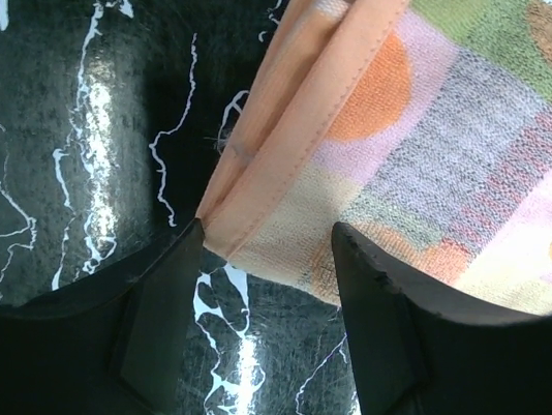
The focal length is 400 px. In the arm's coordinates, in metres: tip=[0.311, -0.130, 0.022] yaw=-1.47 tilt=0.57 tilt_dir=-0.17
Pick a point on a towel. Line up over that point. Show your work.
Towel: pixel (421, 113)
Where the gripper would land: (265, 234)
Gap right in the picture ≈ 0.055 m
Gap up in the picture ≈ 0.045 m
Picture right, in the arm's axes = (cos(yaw), sin(yaw)) = (cos(-1.47), sin(-1.47)) = (0.101, -0.995)
Picture up, in the arm's axes = (-sin(yaw), cos(yaw)) = (0.995, 0.101)
Move = gap right * picture right + gap up * picture up = 0.055 * (0.101, -0.995) + 0.045 * (0.995, 0.101) = (0.050, -0.050) m
New position = tip + move = (0.311, -0.130) + (0.050, -0.050) = (0.361, -0.180) m
Length of the move = sqrt(0.050^2 + (-0.050)^2) = 0.071 m
Lined up already (within 0.02 m)? 0.071 >= 0.02, so no
